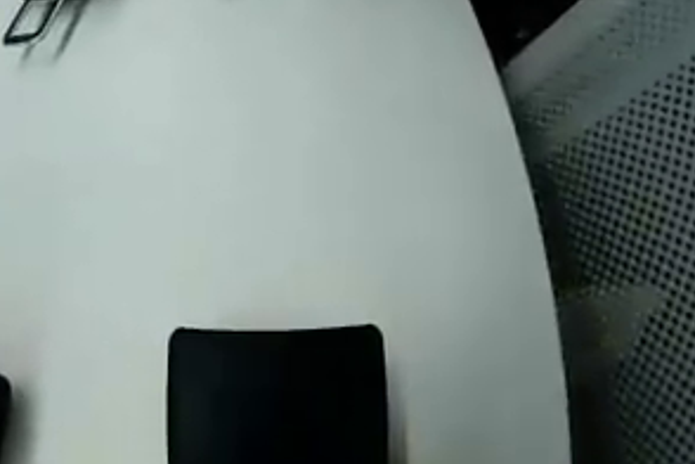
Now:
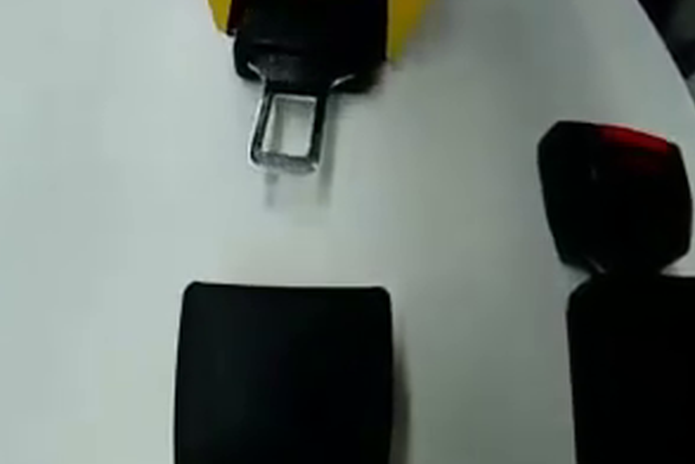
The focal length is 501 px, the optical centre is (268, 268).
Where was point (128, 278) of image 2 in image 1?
out of view
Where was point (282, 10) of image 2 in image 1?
moved
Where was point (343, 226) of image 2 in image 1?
[14, 269]
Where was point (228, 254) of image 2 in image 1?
out of view
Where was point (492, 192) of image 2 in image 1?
[170, 232]
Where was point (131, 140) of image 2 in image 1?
out of view
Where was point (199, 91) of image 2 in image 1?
out of view
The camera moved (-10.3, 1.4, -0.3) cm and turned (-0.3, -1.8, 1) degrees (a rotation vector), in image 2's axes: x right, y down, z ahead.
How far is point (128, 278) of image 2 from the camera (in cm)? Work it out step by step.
Match in image 1: out of view, so can't triangulate
Estimated depth ≈ 15.4 cm
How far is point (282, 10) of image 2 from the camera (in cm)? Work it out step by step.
Match in image 1: it moved, so can't triangulate
Estimated depth ≈ 15.6 cm
